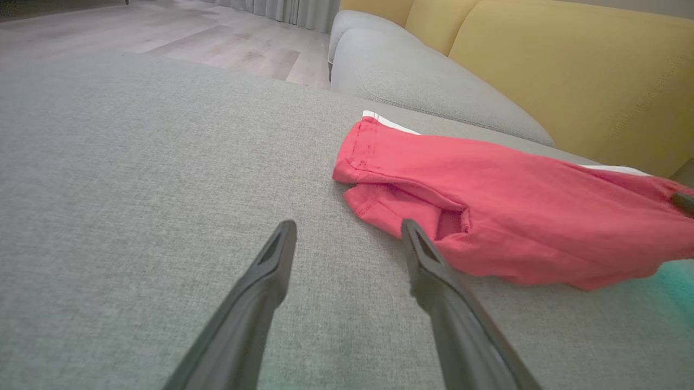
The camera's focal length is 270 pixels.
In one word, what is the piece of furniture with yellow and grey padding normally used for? Sitting
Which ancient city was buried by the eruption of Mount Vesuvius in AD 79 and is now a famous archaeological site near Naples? The city was Pompeii.
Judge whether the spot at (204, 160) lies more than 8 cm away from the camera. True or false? true
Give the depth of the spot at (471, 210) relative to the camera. 15.3 cm from the camera.
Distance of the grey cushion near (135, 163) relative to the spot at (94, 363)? Roughly 12.2 cm.
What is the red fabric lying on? The red fabric is lying on a flat grey upholstered surface.
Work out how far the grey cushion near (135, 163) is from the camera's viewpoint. Its depth is about 16.9 cm.
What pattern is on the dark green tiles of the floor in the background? The floor isn't dark green tile; it has pale, wood-look planks.
